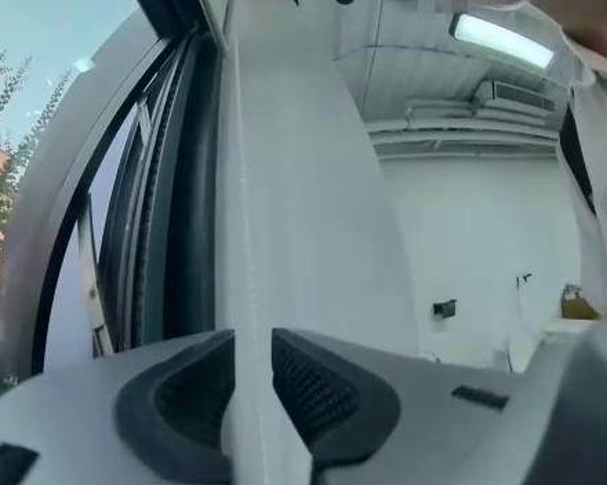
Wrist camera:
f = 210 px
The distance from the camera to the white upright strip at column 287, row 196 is 10.4 in.
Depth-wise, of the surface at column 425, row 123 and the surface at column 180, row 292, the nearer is the surface at column 180, row 292.
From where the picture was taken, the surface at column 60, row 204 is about 6.3 in away.
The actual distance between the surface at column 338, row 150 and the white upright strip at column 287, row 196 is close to 3.9 in.
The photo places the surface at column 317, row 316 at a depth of 9.0 in.
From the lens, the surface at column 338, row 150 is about 10.9 in away.
